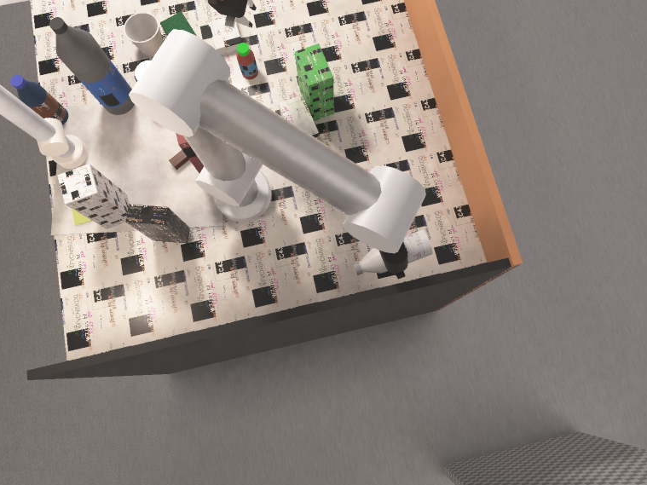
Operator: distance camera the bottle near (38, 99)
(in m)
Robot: ~1.22 m
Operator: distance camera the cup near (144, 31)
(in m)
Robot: ~1.37 m
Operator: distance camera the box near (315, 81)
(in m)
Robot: ~1.15 m
